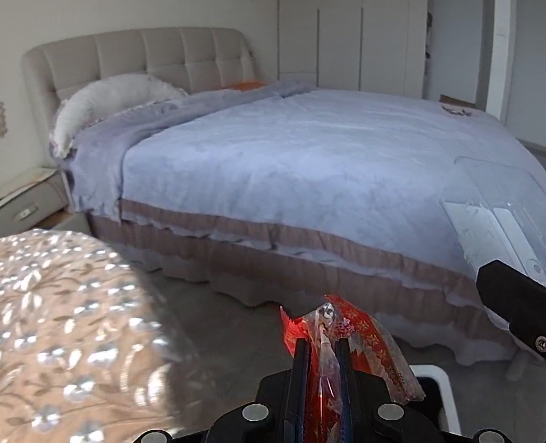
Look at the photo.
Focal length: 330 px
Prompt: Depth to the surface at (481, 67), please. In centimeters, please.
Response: About 304.0 centimeters

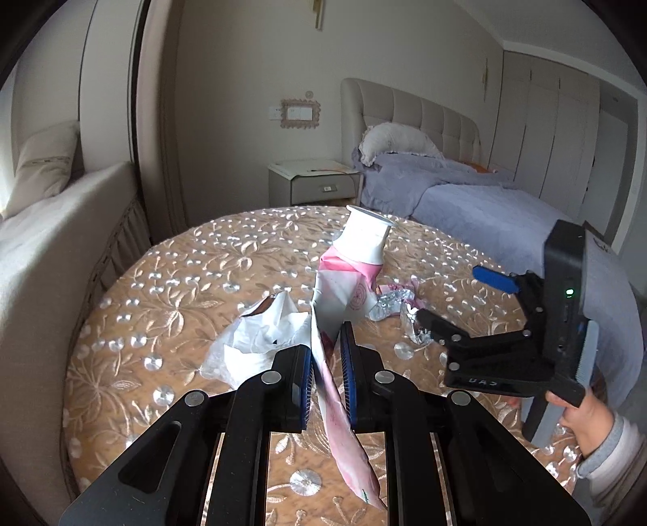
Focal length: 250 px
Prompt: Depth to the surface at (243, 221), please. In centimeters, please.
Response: About 50.1 centimeters

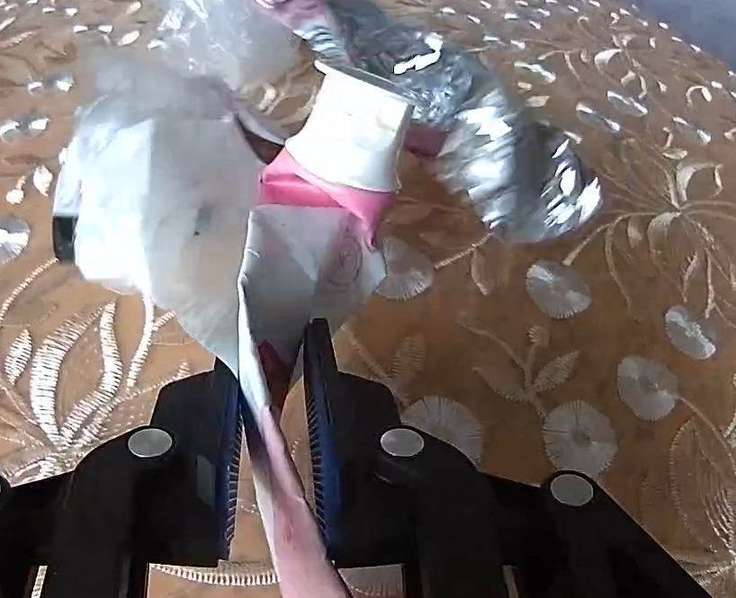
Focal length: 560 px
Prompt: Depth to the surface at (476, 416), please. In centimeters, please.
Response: About 15.5 centimeters

